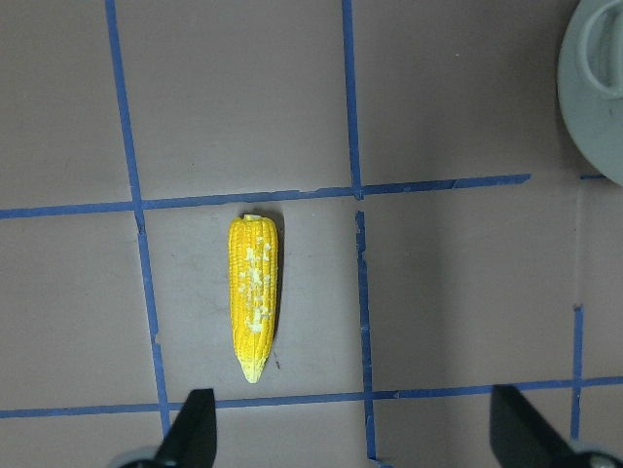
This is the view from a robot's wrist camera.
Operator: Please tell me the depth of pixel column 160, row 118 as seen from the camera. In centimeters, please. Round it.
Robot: 47 centimeters
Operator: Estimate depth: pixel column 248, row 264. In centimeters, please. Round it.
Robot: 45 centimeters
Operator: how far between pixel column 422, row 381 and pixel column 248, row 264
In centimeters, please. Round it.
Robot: 25 centimeters
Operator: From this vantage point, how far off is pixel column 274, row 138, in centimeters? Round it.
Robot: 47 centimeters
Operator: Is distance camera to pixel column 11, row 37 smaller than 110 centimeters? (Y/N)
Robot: Y
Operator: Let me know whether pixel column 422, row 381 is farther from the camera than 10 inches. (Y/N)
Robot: Y
